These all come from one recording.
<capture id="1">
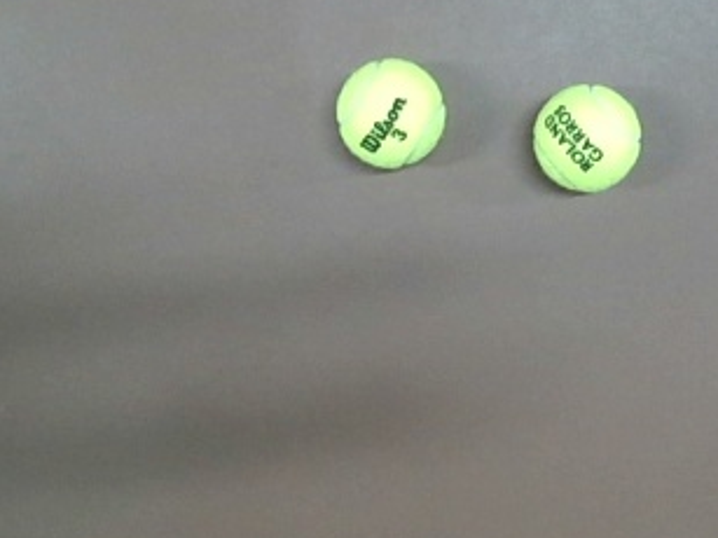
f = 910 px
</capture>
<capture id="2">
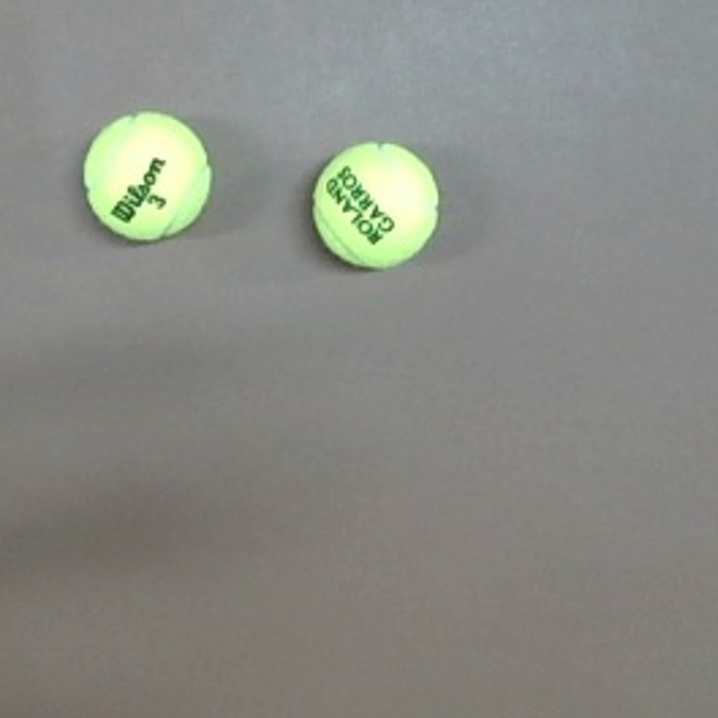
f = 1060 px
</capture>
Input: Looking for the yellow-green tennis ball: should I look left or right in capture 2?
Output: Left.
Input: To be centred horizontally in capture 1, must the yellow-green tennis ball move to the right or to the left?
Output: Left.
